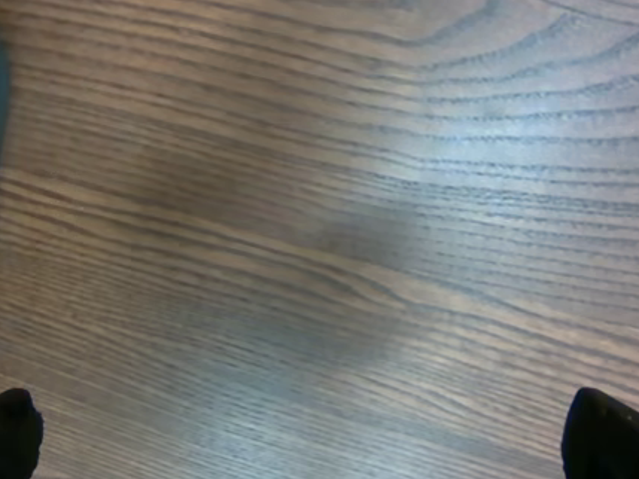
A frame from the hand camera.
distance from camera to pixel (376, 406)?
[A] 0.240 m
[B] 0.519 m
[A]
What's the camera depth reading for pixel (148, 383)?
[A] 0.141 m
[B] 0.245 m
[B]
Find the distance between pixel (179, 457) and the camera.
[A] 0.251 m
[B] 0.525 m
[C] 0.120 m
[A]
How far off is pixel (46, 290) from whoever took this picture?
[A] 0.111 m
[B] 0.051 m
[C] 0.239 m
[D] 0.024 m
[C]
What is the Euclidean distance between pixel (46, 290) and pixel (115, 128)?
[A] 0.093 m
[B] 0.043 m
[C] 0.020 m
[A]
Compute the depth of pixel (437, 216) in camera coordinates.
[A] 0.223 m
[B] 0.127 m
[A]
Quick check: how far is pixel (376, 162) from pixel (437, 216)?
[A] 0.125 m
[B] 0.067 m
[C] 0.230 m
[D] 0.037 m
[D]
